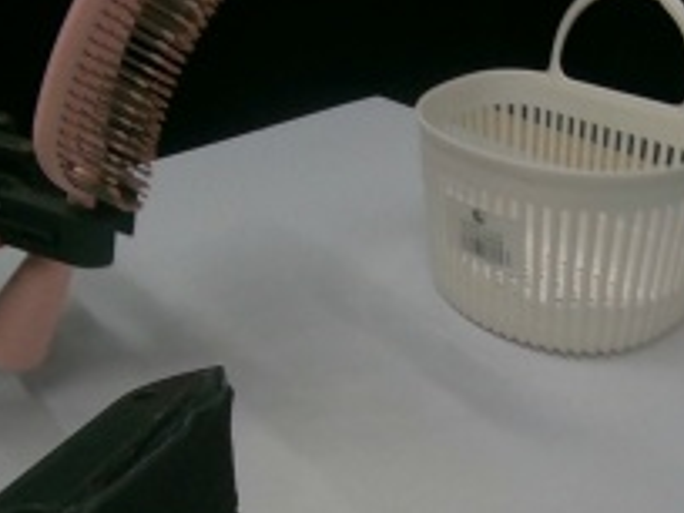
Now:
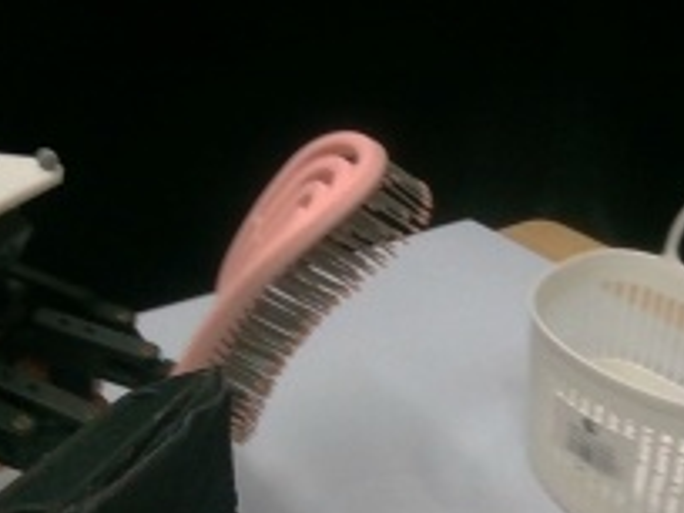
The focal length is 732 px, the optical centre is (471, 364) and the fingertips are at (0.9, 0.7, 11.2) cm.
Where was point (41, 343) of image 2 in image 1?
out of view
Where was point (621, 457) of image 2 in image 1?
[510, 242]
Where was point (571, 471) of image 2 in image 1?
[468, 271]
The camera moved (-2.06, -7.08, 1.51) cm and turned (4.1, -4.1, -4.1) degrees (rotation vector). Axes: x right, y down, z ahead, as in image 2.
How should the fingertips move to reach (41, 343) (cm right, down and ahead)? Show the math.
In image 1: out of view, so can't triangulate
Estimated depth ≈ 28.1 cm
Right of the camera ≈ -16.7 cm
Down from the camera ≈ -0.8 cm
From the fingertips = (right, down, depth) − fingertips = (-16.7, -0.8, 28.1) − (0.9, 0.7, 11.2) = (-17.6, -1.5, 16.9) cm
Between the fingers? no
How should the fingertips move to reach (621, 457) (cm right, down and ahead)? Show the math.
In image 1: (510, 242)
Lens distortion: small
With the camera's turn undone = (510, 242) rotated by (-4.1, 4.1, 4.1) degrees = (569, 300)
Disparity in y = 300 − 457 = -157 px
Pixels from centre = 300 − 364 = -64 px
Depth = (focal length × move down − pixels from centre × move ahead) ÷ disparity = (732 × (-7.08) − (-64) × 1.51) ÷ (-157) = (-5182.56 − (-96.64)) ÷ (-157) = -5085.92 ÷ (-157) = 32.4 cm
Right of the camera = (x − centre x) × depth ÷ focal length = (621 − 471) × 32.4 ÷ 732 = 6.6 cm
Down from the camera = (y − centre y) × depth ÷ focal length = (457 − 364) × 32.4 ÷ 732 = 4.1 cm
From the fingertips = (right, down, depth) − fingertips = (6.6, 4.1, 32.4) − (0.9, 0.7, 11.2) = (5.7, 3.4, 21.2) cm
Between the fingers? no
